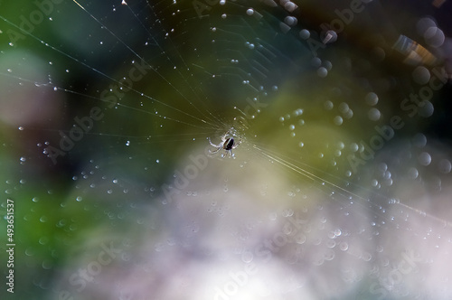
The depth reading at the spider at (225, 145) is 5.8 inches.
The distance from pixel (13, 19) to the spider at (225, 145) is 2.9 inches.
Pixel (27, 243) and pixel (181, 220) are 2.0 inches apart.
